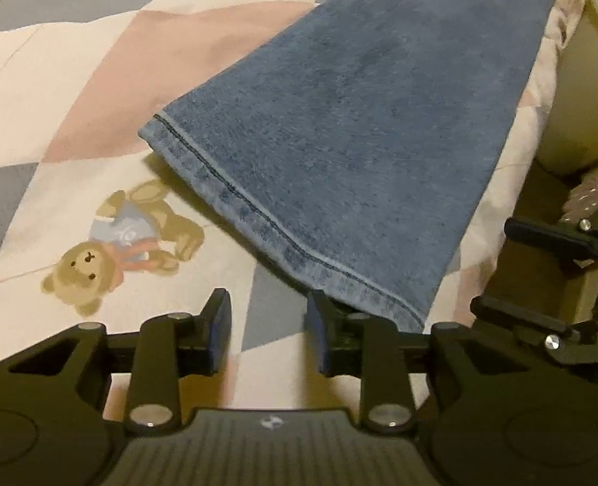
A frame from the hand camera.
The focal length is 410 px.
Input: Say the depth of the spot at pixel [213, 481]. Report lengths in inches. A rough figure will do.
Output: 2 inches
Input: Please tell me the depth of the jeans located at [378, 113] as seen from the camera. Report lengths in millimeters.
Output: 246 millimeters
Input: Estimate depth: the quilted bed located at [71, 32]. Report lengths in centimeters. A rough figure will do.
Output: 22 centimeters
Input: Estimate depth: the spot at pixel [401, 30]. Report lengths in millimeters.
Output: 299 millimeters
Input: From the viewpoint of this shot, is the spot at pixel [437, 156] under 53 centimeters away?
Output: yes
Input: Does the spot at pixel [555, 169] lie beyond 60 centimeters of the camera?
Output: yes
